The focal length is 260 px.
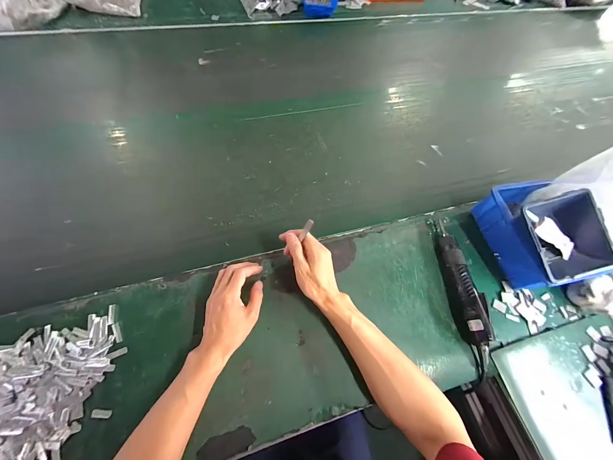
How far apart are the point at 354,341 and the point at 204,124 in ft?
2.10

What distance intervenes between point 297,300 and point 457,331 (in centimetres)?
28.4

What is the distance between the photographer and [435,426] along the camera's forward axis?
0.34 metres

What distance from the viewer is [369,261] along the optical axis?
503 millimetres

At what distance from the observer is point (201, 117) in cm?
69.1

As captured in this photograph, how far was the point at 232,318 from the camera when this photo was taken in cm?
37.2

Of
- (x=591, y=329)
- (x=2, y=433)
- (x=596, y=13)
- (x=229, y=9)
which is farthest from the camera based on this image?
(x=596, y=13)

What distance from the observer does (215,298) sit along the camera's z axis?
0.39 meters

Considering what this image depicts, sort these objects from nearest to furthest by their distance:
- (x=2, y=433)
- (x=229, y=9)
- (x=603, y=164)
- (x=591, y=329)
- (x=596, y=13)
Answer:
1. (x=2, y=433)
2. (x=603, y=164)
3. (x=591, y=329)
4. (x=229, y=9)
5. (x=596, y=13)

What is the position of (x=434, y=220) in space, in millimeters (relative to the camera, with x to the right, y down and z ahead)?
(276, -19, 560)

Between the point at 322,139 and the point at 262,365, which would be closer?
the point at 262,365

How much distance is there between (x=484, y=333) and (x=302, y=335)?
0.973 feet

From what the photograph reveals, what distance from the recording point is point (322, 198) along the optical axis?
588 mm

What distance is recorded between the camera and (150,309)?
416 mm

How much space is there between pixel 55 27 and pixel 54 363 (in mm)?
909

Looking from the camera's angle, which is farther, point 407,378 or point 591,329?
point 591,329

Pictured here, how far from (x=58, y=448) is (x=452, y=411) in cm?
51.5

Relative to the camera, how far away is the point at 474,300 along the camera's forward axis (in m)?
0.45

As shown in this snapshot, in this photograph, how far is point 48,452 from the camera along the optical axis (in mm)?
324

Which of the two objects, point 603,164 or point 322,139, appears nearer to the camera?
point 603,164

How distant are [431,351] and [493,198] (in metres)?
0.32

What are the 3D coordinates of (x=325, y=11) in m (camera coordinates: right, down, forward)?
(0.063, -0.734, 0.875)

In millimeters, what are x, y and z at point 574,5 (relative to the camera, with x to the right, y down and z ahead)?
(1082, -905, 1051)
